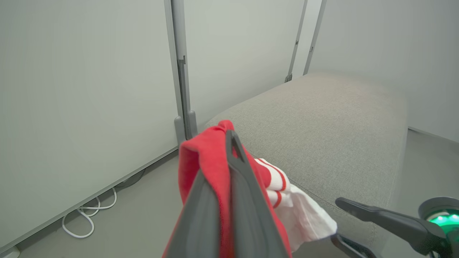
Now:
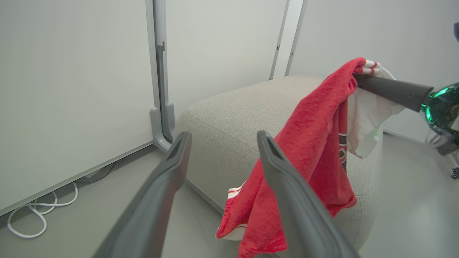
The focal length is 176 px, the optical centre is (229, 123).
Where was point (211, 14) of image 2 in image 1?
[228, 21]
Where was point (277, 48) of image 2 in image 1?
[296, 42]
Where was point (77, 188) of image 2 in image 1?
[116, 192]
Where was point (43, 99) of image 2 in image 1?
[84, 122]
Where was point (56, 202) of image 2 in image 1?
[100, 206]
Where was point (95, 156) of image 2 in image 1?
[130, 165]
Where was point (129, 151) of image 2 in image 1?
[157, 157]
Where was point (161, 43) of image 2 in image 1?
[182, 57]
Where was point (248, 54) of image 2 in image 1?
[266, 54]
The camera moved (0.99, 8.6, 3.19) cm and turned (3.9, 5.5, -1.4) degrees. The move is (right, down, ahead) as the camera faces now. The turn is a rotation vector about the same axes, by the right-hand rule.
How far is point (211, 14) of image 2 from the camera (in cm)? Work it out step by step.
Same point in image 1: (228, 21)
Lens distortion: small
Corrected for the turn = (228, 21) rotated by (-3.9, -5.5, 1.4) degrees = (214, 36)
Disparity in y = 36 - 14 = 22 px
Pixels from centre = 36 - 123 = -87 px
Depth = (focal length * move down - pixels from centre * move ahead) / disparity = (176 * 8.6 - (-87) * 3.19) / 22 = (1513.6 - (-277.53)) / 22 = 1791.13 / 22 = 81.4 cm
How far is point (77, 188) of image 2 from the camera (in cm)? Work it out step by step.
Same point in image 1: (116, 192)
Lens distortion: too large to triangulate
Depth by eye ≈ 64.2 cm
